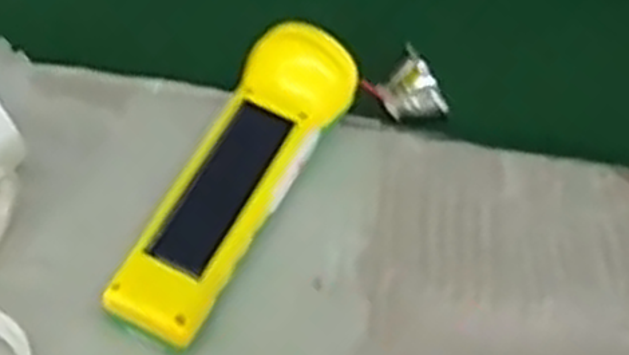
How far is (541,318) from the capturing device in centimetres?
46.1

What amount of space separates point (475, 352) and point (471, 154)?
111 mm

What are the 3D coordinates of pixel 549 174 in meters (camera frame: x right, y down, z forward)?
(0.114, -0.001, 0.508)

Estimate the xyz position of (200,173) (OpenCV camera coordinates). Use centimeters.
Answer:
(-5.1, -0.2, 45.1)

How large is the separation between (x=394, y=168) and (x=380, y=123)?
1.18 inches

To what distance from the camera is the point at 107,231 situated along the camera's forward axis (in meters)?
0.456

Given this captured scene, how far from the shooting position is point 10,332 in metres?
0.420

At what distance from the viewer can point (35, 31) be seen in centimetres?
69.1

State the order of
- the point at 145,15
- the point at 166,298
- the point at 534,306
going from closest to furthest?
1. the point at 166,298
2. the point at 534,306
3. the point at 145,15

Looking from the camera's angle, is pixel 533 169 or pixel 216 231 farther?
pixel 533 169

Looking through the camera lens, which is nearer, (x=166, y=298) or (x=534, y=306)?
(x=166, y=298)

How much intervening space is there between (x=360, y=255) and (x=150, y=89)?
5.39 inches

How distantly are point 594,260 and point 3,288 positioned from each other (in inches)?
10.62

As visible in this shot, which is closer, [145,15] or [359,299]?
[359,299]

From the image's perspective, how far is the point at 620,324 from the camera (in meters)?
0.464

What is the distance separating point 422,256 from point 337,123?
0.080 metres

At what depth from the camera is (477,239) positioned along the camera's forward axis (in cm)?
48.1

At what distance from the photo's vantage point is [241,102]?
469 mm

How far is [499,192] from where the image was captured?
499 millimetres

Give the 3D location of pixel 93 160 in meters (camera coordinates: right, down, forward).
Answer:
(-0.106, -0.009, 0.485)

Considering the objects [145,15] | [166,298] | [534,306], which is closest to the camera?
[166,298]

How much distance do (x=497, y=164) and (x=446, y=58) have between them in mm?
171

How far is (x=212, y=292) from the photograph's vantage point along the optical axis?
428mm
